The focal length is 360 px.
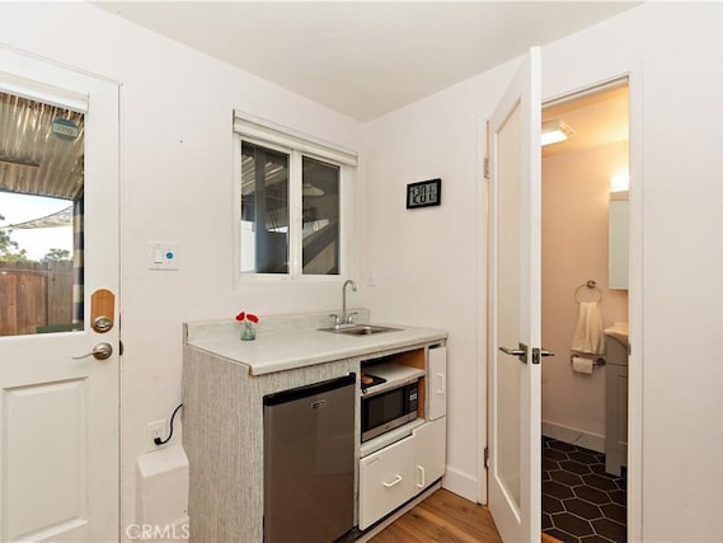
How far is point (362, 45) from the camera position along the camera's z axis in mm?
1852

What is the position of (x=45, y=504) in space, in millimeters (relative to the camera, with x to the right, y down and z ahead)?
(-1263, 928, 1417)

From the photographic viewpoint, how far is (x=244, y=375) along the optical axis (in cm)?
131

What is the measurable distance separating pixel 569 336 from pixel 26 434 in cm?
346

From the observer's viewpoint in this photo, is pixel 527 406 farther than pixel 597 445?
No

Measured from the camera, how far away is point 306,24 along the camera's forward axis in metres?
1.70

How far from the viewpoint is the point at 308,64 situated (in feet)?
6.61

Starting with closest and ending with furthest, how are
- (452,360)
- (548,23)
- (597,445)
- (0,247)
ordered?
(0,247)
(548,23)
(452,360)
(597,445)

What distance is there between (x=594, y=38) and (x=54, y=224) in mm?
2532

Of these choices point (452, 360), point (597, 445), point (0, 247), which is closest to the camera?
point (0, 247)

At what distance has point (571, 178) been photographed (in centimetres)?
308

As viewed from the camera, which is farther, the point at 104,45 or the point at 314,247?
the point at 314,247

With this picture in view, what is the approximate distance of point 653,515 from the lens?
1.52 metres

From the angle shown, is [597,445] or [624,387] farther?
[597,445]

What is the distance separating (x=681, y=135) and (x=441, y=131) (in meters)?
1.18

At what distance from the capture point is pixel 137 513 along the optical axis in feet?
5.23

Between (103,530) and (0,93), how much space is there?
72.6 inches

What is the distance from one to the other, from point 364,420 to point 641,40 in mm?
2077

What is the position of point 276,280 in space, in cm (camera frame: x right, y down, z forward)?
(-55, 6, 232)

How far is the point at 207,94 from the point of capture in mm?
1911

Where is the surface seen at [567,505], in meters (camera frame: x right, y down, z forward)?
(1.14, 1.30, 2.05)

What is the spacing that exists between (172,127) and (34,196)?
65 centimetres

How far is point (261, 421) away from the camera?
51.2 inches
